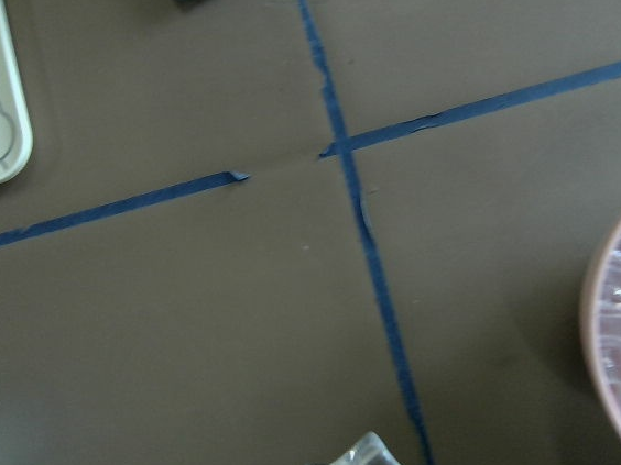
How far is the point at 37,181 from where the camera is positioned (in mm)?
406

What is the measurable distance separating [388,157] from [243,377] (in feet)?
0.622

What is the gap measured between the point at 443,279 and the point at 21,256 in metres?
0.324

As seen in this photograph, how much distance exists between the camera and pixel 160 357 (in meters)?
0.385

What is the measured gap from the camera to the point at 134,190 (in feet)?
1.284

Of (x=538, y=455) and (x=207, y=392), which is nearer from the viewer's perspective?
(x=538, y=455)

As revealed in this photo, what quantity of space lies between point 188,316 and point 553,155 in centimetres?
28.1

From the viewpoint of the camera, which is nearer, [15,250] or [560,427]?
[560,427]

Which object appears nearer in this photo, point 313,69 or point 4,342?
point 313,69

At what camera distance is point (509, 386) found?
33.8 cm

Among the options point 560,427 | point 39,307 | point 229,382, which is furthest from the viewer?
point 39,307

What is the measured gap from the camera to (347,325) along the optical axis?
360 mm

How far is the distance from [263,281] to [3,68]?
27.2cm

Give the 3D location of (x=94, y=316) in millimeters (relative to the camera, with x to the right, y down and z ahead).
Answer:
(-165, 64, 395)

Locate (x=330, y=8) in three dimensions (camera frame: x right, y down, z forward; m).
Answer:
(0.015, -0.163, 0.366)

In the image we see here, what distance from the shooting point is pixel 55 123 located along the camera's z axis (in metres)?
0.405

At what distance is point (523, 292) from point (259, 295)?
0.183 m

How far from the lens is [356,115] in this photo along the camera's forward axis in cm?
36.2

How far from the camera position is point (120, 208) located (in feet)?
1.290

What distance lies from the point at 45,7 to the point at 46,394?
1.001 ft

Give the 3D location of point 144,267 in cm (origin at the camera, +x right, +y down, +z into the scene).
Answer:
(-12.5, 2.6, 38.9)

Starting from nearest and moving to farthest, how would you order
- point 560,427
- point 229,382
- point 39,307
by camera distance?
point 560,427 → point 229,382 → point 39,307

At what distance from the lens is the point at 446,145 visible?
0.350 meters
